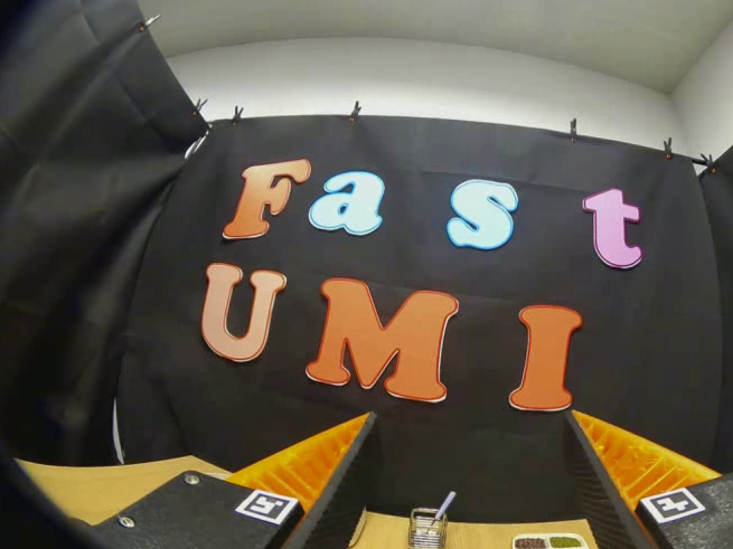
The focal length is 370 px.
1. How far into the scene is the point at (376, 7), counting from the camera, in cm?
Approx. 175.5 cm
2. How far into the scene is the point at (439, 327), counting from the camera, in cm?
Approx. 79.8 cm
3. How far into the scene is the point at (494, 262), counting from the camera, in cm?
Approx. 83.6 cm
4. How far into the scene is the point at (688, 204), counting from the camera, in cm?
Approx. 78.1 cm
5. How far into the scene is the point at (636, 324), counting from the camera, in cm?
Approx. 68.8 cm
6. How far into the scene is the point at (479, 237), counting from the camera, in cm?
Approx. 87.4 cm
